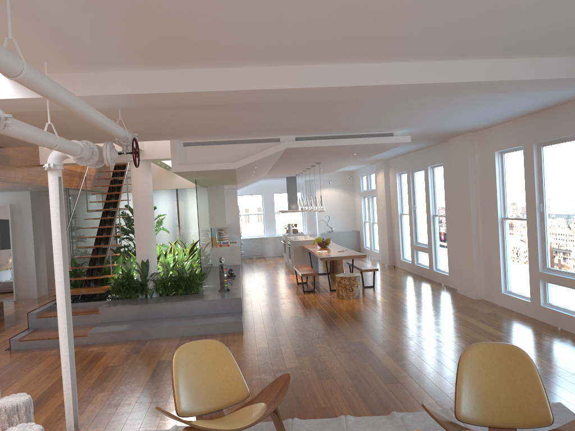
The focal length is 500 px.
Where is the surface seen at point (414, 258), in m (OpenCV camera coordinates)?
(2.87, 0.98, 11.23)

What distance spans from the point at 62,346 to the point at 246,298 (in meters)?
5.51

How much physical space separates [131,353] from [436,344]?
12.1 ft

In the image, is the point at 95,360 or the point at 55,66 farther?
the point at 95,360

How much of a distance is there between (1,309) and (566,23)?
9457mm

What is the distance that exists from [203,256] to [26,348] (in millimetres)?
3509

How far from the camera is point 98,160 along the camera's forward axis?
170 inches

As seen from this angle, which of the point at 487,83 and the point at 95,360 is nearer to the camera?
the point at 487,83

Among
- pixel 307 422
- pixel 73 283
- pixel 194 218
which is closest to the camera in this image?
pixel 307 422

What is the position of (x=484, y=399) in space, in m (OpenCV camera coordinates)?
(1.24, 1.15, 3.12)

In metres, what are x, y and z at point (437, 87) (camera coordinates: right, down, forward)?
(1.25, -1.07, 4.14)

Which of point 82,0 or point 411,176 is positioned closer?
point 82,0

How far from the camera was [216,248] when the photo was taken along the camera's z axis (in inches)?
462

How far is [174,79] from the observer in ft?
12.4

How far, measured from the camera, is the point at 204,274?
8588mm

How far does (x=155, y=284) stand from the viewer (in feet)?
26.2

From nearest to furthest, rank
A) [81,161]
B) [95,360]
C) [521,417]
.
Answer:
[521,417] → [81,161] → [95,360]

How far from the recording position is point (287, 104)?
4892mm

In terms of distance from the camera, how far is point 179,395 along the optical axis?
3.43 meters

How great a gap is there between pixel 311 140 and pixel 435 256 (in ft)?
14.8

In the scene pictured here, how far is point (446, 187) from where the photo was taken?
9.29 m

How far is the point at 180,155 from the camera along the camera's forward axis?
701 centimetres

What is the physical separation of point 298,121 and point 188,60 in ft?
8.24
